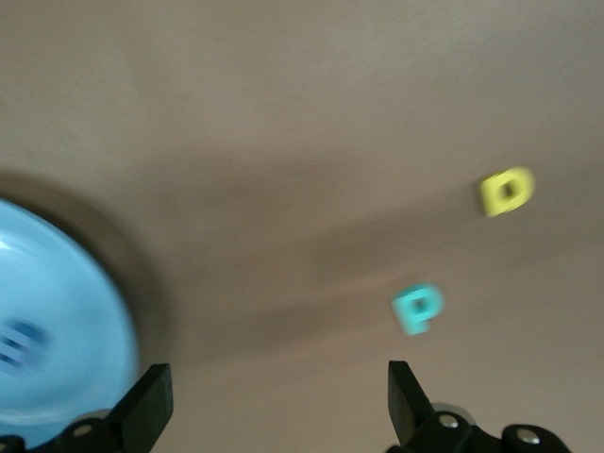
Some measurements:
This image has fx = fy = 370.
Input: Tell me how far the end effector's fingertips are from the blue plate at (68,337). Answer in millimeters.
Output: 170 mm
